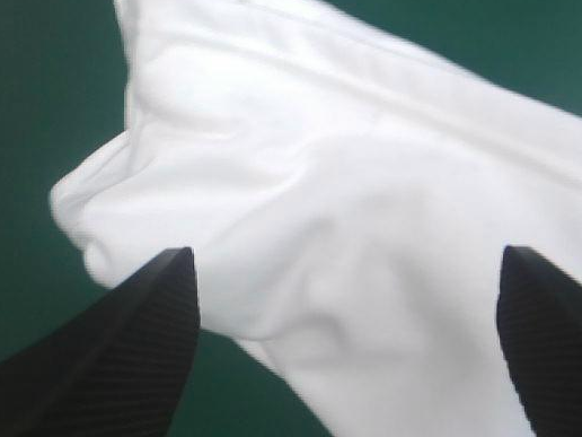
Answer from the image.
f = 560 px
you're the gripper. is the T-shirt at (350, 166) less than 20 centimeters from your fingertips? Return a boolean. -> true
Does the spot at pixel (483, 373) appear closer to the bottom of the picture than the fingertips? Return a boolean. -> true
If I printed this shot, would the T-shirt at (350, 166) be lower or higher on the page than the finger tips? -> higher
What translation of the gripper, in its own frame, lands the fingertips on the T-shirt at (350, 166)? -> 0.4 centimeters right; 2.7 centimeters down; 12.9 centimeters forward
